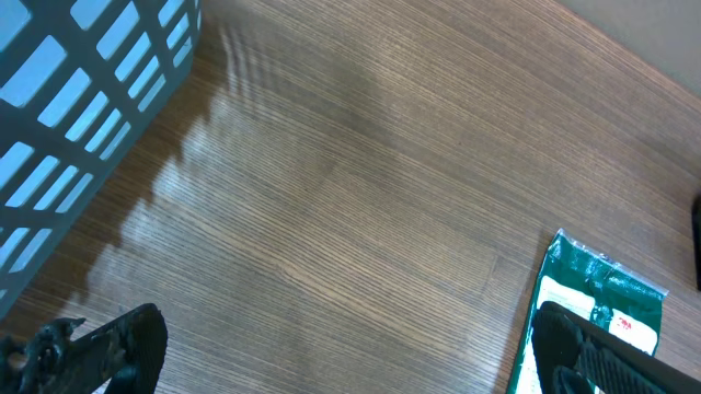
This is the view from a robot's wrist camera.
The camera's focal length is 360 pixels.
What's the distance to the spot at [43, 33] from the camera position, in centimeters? about 11.8 centimeters
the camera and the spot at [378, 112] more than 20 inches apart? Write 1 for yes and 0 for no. 0
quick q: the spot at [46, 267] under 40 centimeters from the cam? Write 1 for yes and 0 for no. 1
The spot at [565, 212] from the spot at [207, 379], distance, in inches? about 13.3 inches
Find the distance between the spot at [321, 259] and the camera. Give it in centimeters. about 27.6 centimeters
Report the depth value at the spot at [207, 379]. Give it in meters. about 0.244 meters
